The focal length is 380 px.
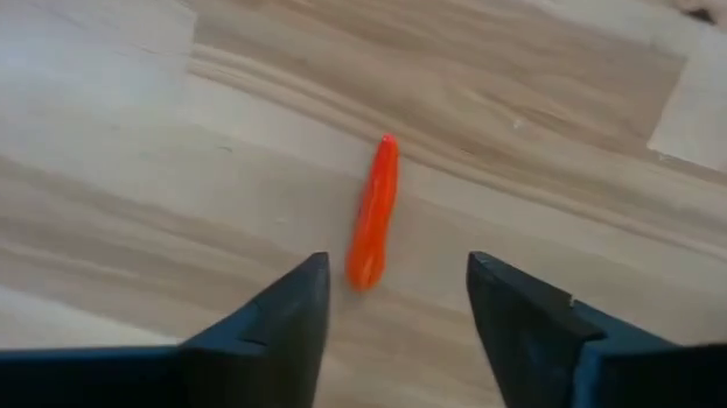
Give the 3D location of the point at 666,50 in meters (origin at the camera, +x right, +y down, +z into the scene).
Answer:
(0.106, -0.053, 0.129)

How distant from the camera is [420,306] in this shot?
0.151 meters

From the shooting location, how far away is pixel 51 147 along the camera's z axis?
148 mm

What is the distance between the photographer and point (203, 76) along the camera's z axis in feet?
0.458

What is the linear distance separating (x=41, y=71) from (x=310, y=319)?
5.78 inches

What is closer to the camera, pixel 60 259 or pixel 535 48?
pixel 535 48

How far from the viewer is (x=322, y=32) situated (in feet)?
0.441

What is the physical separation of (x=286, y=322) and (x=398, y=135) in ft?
0.297

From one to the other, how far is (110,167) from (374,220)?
105mm

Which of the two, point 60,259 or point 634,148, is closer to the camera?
point 634,148

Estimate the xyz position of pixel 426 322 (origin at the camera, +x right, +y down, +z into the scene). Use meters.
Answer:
(0.026, 0.048, 0.152)

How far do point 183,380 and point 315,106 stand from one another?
0.116m

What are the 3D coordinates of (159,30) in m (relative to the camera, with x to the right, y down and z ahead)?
(-0.074, -0.063, 0.138)

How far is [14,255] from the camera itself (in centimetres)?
15.7

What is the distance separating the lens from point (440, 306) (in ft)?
0.493

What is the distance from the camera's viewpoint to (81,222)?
0.501ft

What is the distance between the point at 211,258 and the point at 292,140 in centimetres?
5.8

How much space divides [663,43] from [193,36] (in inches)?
6.55

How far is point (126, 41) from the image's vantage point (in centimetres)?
13.9

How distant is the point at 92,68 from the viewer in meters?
0.141
